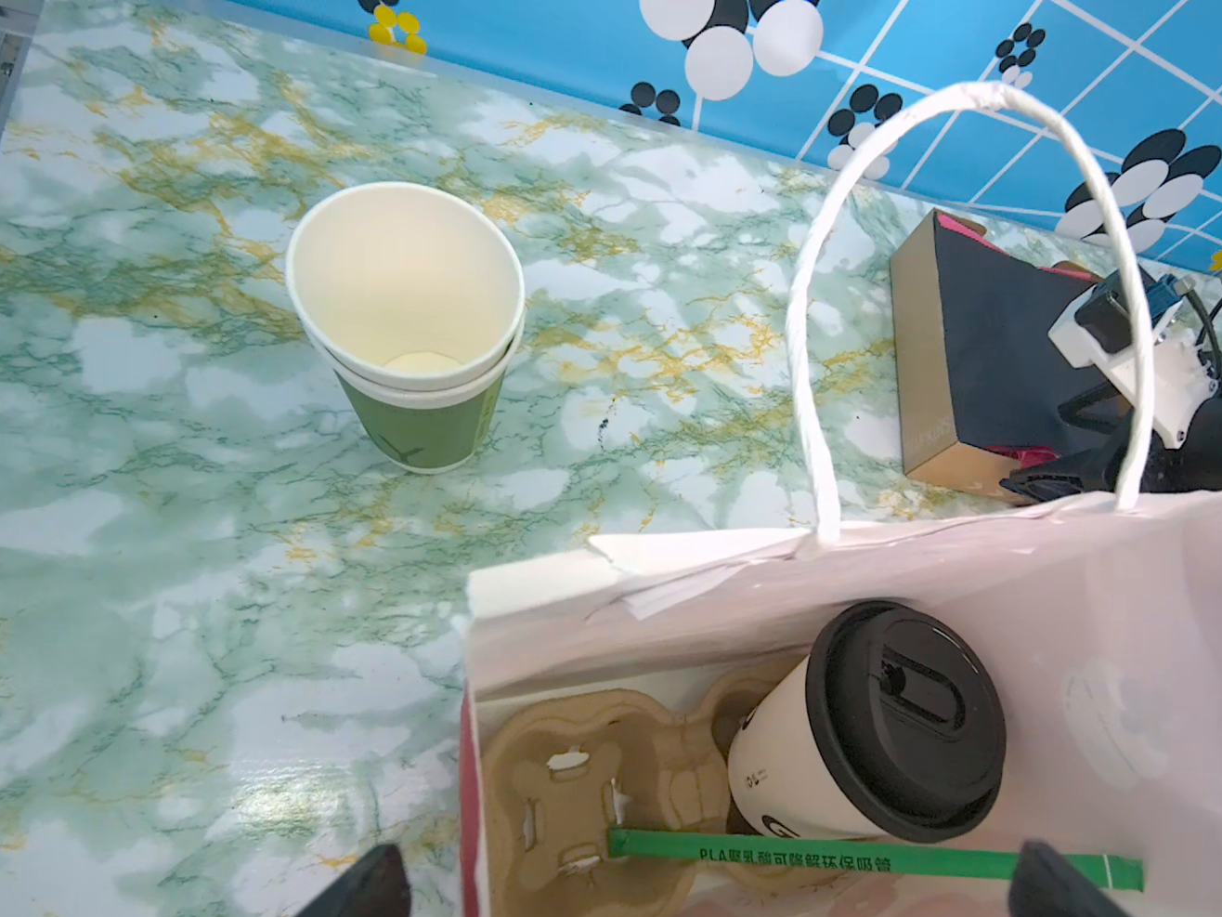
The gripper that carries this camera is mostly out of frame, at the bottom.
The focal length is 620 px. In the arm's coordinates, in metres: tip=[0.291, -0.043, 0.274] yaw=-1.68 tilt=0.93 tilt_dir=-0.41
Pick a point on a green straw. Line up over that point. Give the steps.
Green straw: pixel (726, 845)
Where the gripper would land: (516, 829)
Error right in the image: about 0.090 m
Error up in the image: about -0.007 m
Image right, in the arm's axes = (cos(yaw), sin(yaw)) = (cos(-1.68), sin(-1.68)) = (-0.109, -0.994)
Image up, in the arm's axes = (-sin(yaw), cos(yaw)) = (0.994, -0.109)
Move = error right * image right + error up * image up = 0.090 * (-0.109, -0.994) + (-0.007) * (0.994, -0.109) = (-0.017, -0.089) m
Target = tip + move = (0.291, -0.043) + (-0.017, -0.089) = (0.274, -0.132) m
Length of the move = sqrt((-0.017)^2 + (-0.089)^2) = 0.091 m
Lined up already (within 0.02 m)? 0.091 >= 0.02, so no
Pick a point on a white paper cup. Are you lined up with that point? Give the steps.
White paper cup: pixel (404, 281)
Where the gripper would land: (516, 829)
Error right in the image: about -0.083 m
Error up in the image: about 0.222 m
Image right, in the arm's axes = (cos(yaw), sin(yaw)) = (cos(-1.68), sin(-1.68)) = (-0.109, -0.994)
Image up, in the arm's axes = (-sin(yaw), cos(yaw)) = (0.994, -0.109)
Move = error right * image right + error up * image up = -0.083 * (-0.109, -0.994) + 0.222 * (0.994, -0.109) = (0.230, 0.058) m
Target = tip + move = (0.291, -0.043) + (0.230, 0.058) = (0.521, 0.015) m
Length of the move = sqrt(0.230^2 + 0.058^2) = 0.237 m
Lined up (within 0.02 m)? 0.237 >= 0.02, so no
